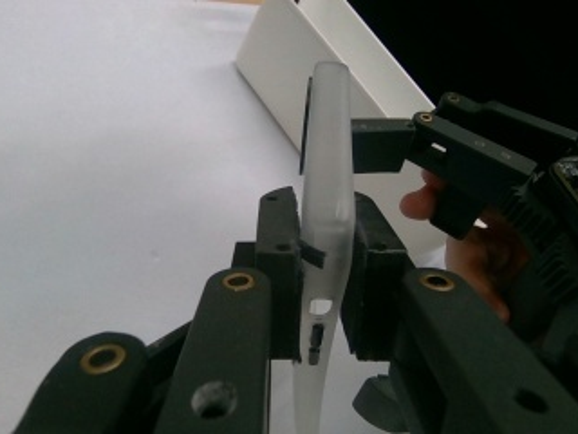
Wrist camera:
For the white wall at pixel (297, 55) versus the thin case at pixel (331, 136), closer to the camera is the thin case.
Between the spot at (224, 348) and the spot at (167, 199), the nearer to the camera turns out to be the spot at (224, 348).
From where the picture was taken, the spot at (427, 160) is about 17 centimeters away.
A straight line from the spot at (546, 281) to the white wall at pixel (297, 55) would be 28 centimeters long.
